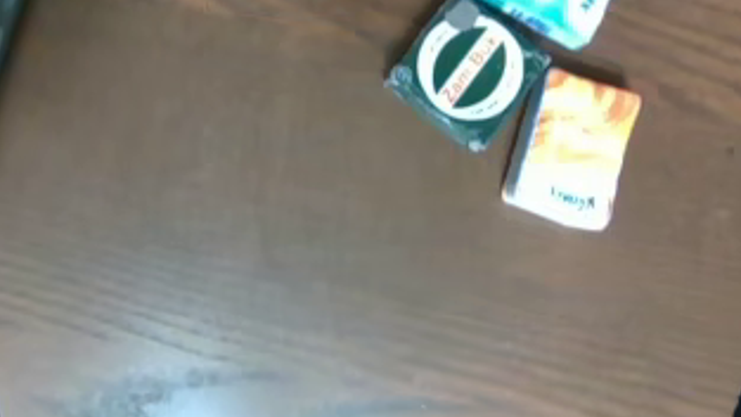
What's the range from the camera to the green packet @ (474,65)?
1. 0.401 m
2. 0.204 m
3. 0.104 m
1
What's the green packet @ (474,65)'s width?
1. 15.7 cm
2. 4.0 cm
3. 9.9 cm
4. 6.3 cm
4
